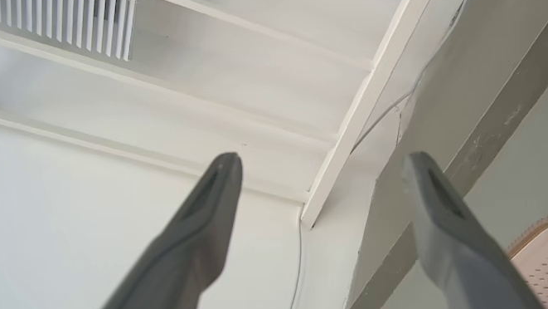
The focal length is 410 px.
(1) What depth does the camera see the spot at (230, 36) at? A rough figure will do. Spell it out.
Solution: One hundred one centimetres
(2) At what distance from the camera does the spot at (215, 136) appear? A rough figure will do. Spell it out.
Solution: One hundred three centimetres
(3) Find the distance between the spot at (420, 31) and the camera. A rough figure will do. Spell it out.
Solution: Ninety-five centimetres
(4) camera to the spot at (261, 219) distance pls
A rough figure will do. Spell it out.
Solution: One hundred three centimetres
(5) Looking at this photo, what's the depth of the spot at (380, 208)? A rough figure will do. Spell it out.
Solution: One hundred two centimetres
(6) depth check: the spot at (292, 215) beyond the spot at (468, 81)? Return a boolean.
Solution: True
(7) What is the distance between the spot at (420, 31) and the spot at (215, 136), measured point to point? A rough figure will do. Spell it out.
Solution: Fifty-seven centimetres
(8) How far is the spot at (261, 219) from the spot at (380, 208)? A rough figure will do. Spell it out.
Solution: Thirty centimetres
